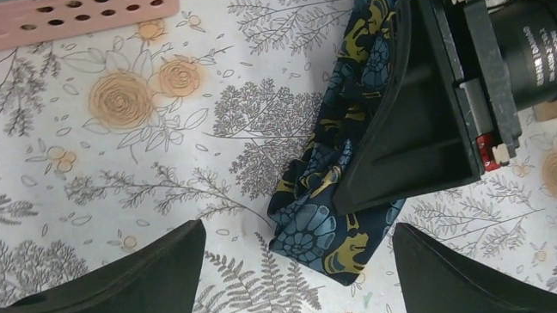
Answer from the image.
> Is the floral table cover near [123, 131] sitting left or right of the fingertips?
Left.
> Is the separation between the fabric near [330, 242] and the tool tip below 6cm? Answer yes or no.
No.
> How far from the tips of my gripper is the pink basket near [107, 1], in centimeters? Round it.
About 18cm.
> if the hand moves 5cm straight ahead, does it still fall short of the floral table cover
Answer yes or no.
Yes.
